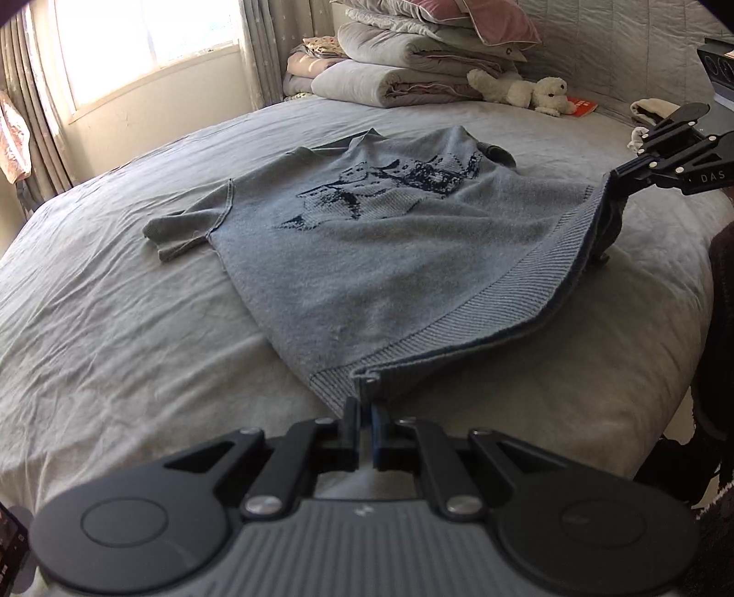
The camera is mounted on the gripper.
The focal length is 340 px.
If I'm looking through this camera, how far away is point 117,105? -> 152.1 cm.
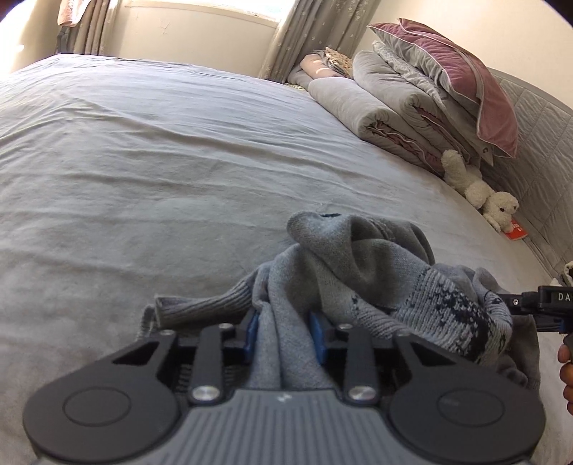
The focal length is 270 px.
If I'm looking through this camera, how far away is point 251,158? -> 33.3 cm.
